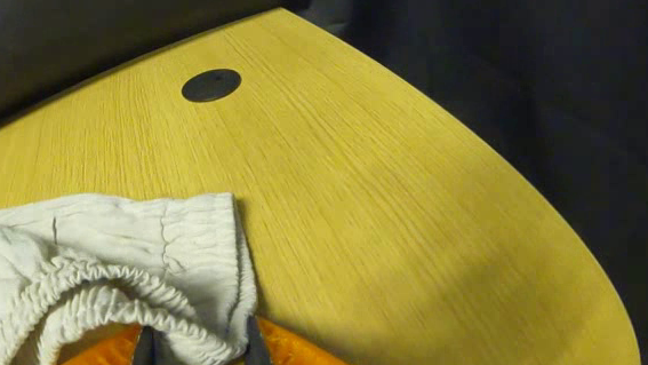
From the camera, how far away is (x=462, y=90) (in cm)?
50.9

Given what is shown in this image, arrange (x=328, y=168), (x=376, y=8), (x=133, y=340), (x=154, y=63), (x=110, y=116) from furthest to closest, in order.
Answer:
(x=376, y=8) > (x=154, y=63) > (x=110, y=116) > (x=328, y=168) > (x=133, y=340)

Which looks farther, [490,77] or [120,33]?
[490,77]

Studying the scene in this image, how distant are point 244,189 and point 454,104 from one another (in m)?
0.418

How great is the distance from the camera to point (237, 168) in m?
0.244

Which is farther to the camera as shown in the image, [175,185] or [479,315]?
[175,185]

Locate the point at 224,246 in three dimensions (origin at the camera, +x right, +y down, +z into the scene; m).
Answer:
(-0.051, 0.039, 0.187)

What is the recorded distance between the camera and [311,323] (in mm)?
171

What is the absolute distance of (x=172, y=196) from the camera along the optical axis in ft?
0.747

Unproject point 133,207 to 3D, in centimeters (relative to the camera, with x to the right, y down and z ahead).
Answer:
(-11.6, 1.9, 20.3)

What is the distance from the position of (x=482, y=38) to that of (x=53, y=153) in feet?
1.753

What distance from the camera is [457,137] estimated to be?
255mm

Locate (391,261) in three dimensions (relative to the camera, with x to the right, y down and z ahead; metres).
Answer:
(0.039, 0.047, 0.196)

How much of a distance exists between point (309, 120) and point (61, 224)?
0.647 feet

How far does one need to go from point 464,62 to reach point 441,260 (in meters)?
0.388

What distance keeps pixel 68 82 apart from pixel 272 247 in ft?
1.109

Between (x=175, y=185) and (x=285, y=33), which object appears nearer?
(x=175, y=185)

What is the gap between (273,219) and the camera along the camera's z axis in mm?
215

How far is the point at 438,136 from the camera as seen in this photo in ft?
0.843

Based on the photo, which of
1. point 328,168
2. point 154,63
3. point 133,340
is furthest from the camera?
point 154,63

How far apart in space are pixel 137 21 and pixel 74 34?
2.83 inches

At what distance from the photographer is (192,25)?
368mm

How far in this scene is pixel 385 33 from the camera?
49.2cm
